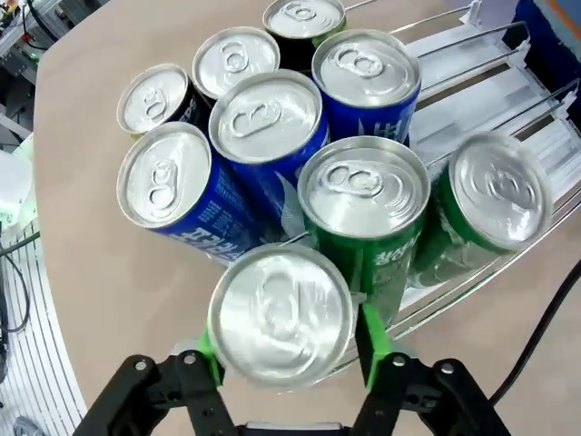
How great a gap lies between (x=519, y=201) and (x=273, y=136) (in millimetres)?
103

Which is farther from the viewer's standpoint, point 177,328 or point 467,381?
point 177,328

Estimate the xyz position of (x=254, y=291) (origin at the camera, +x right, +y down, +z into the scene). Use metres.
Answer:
(-0.012, 0.022, 0.108)

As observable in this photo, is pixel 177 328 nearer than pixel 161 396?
No

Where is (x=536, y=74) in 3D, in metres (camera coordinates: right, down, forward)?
(0.276, -0.169, 0.259)

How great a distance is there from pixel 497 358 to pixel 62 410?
62.8 cm

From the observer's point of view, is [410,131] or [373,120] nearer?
[373,120]

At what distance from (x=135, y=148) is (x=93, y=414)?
12.0 centimetres

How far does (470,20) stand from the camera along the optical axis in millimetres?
290

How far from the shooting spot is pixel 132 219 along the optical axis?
0.439 ft

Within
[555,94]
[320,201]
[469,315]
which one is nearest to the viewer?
[320,201]

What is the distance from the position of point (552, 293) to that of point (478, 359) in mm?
91

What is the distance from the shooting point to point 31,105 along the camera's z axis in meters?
1.501

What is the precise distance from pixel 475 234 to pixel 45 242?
425 mm

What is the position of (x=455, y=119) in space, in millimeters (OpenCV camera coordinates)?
(154, -99, 265)

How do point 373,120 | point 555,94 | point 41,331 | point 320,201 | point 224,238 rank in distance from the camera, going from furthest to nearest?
point 41,331
point 555,94
point 224,238
point 373,120
point 320,201

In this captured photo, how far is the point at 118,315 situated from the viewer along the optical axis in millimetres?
280

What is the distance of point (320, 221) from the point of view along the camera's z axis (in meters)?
0.111

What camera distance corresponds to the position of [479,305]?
225 millimetres

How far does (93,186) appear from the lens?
32.5 cm

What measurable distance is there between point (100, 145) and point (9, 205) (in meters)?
0.365

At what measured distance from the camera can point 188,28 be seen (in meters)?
0.366

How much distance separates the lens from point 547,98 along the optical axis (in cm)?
24.9
